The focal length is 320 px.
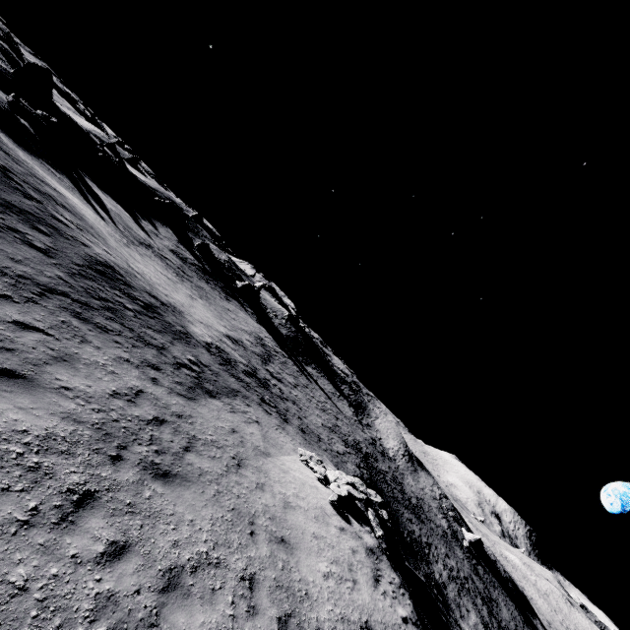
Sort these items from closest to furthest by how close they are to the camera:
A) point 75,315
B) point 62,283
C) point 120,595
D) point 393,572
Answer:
1. point 120,595
2. point 75,315
3. point 62,283
4. point 393,572

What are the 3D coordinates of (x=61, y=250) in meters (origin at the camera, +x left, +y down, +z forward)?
(9.71, -2.47, 12.07)

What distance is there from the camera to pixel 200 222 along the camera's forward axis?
74.4m

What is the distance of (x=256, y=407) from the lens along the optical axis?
1778 centimetres

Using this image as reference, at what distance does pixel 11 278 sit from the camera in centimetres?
878

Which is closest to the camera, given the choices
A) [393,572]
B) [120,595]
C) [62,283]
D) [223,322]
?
[120,595]

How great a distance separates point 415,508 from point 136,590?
1906 inches

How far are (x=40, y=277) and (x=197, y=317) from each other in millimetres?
13836

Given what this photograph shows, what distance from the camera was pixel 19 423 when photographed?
227 inches

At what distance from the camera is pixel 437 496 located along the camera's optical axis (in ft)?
191

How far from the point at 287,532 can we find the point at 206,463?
3.35m

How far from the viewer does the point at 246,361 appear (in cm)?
2614

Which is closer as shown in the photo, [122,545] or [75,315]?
[122,545]

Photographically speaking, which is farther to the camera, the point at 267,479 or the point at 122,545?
the point at 267,479

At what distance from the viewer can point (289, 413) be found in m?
25.1

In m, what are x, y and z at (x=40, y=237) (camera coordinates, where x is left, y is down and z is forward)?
(10.06, -2.84, 11.56)

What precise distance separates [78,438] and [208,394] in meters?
7.04

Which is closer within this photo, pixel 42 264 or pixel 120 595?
pixel 120 595

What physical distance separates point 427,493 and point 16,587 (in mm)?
63906

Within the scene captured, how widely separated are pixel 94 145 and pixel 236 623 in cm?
5775

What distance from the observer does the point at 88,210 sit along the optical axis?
23844 millimetres

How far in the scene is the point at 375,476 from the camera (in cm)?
3925

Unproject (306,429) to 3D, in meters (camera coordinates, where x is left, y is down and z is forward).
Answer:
(0.71, 9.67, 26.56)
